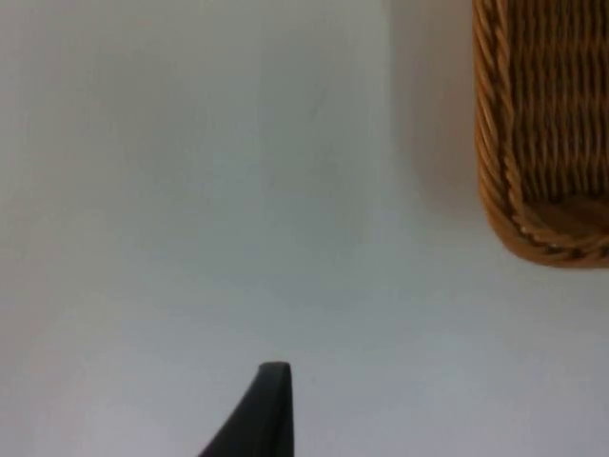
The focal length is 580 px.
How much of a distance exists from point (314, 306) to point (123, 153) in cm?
12.6

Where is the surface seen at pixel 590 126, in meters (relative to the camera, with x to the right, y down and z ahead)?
(0.146, -0.058, 0.305)

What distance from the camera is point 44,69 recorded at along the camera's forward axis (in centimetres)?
30.3

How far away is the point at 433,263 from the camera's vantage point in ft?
1.011

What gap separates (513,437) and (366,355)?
8.7 centimetres

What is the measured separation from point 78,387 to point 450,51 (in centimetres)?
26.0

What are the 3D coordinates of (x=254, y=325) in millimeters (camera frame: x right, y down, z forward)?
(-28, 45, 302)

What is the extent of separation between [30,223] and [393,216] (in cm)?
18.6

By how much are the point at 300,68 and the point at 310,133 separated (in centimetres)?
3.5

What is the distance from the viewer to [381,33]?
0.312 metres

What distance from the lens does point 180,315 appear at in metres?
0.301

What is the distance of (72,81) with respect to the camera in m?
0.303

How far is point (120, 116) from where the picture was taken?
304mm

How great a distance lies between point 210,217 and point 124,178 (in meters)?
0.048

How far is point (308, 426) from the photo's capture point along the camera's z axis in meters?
0.302

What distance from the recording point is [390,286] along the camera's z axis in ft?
1.006

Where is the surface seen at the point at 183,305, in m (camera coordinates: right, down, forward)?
(-0.064, 0.034, 0.301)

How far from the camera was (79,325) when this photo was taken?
0.298 meters
